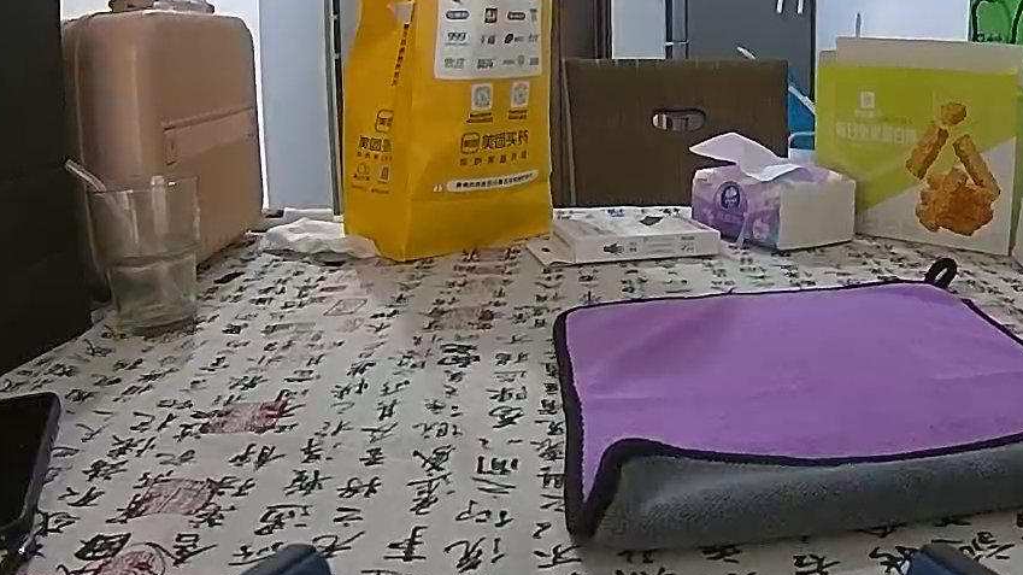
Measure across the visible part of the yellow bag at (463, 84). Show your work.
Physical size: about 19.2 cm
Edge pixels: (346, 84), (551, 84)
Size in the image = 551 - 346 = 205 px
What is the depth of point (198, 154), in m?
0.716
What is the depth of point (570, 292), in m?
0.676
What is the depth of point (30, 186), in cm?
51.6
